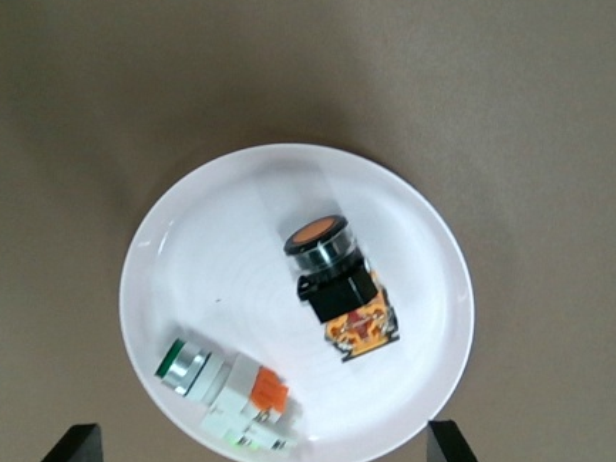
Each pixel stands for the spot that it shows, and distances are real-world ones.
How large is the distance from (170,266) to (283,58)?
0.123 metres

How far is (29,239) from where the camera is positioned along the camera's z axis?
0.989ft

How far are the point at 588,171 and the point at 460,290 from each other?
0.086 metres

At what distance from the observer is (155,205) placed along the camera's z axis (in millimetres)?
274

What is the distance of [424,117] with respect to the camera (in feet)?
0.887

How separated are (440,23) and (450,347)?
0.536ft

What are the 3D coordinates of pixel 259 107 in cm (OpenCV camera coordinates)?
(-2.4, -6.2, 27.5)

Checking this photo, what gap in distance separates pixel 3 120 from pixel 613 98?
0.306 meters

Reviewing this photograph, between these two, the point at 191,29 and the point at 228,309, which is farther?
the point at 228,309

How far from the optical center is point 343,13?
260mm

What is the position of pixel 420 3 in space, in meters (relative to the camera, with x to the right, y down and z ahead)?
(0.052, -0.106, 0.257)

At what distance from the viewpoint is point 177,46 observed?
26.9 cm

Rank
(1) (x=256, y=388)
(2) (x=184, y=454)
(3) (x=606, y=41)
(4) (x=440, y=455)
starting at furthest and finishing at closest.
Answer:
(2) (x=184, y=454), (1) (x=256, y=388), (3) (x=606, y=41), (4) (x=440, y=455)

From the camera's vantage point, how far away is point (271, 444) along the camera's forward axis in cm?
28.6

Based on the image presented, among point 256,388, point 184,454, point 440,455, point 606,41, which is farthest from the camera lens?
point 184,454

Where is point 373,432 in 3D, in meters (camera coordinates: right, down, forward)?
(0.037, 0.114, 0.310)

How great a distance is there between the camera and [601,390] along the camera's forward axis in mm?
303

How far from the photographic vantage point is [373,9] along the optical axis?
259 millimetres

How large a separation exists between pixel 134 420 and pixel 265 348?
9.6 centimetres

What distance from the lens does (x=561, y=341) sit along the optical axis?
297 mm

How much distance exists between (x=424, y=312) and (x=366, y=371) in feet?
0.155

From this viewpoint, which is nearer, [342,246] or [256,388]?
[342,246]

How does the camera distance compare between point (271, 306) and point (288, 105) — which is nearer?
point (288, 105)
